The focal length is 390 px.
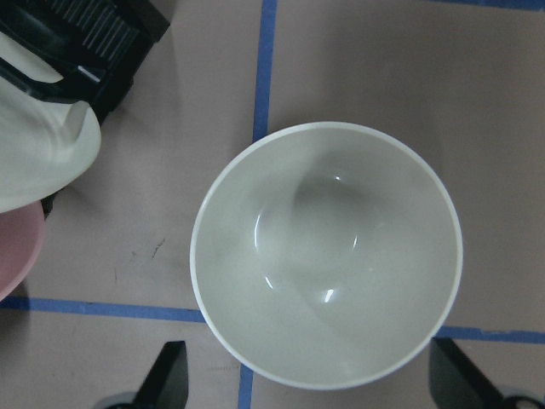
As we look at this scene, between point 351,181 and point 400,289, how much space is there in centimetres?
7.7

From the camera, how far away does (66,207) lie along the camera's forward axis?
27.2cm

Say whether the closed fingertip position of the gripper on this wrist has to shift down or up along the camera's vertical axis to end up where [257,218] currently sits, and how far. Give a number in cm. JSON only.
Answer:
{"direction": "up", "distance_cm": 4.8}

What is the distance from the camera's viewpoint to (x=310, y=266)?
0.917 feet

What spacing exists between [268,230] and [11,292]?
19.1 cm

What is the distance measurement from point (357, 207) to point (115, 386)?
0.222 meters

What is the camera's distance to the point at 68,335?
28.6 centimetres

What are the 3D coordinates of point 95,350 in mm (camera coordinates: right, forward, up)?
(-132, 288, -108)

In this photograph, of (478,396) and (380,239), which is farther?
(380,239)

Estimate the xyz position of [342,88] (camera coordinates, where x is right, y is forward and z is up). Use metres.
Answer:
(0.044, 0.261, 0.077)

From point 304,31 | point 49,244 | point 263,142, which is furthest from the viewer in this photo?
point 49,244

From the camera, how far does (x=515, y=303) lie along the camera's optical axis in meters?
0.285

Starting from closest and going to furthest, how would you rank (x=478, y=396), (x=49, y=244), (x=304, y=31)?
(x=478, y=396) → (x=304, y=31) → (x=49, y=244)

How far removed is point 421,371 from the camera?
0.293 metres

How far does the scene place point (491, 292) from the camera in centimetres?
28.4

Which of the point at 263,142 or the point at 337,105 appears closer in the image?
the point at 263,142

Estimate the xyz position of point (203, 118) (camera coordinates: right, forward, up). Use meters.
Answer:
(-0.049, 0.263, 0.057)

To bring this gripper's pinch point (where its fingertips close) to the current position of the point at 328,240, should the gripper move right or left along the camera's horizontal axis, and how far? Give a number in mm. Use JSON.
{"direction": "right", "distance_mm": 25}

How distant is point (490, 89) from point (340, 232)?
13.8 centimetres

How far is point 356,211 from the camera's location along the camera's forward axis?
27.4 centimetres

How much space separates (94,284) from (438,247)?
9.20 inches

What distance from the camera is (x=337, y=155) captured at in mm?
246

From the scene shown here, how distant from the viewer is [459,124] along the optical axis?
0.869 feet

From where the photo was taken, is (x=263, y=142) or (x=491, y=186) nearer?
(x=263, y=142)

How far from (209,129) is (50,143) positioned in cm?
9.5

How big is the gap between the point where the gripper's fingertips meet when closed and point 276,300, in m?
0.118

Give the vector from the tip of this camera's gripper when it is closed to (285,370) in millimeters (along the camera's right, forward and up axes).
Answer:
(-6, 68, -38)
